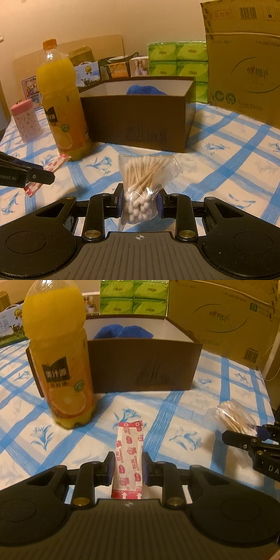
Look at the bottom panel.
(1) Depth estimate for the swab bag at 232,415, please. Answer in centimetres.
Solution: approx. 18.5 centimetres
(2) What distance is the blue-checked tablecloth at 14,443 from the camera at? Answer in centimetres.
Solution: approx. 22.0 centimetres
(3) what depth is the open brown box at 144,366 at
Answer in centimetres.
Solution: approx. 29.2 centimetres
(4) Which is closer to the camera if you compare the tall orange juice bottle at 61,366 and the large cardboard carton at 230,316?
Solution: the tall orange juice bottle
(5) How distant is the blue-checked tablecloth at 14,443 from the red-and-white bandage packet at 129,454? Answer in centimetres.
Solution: approx. 22.1 centimetres
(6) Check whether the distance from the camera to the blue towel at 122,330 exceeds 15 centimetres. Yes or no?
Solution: yes
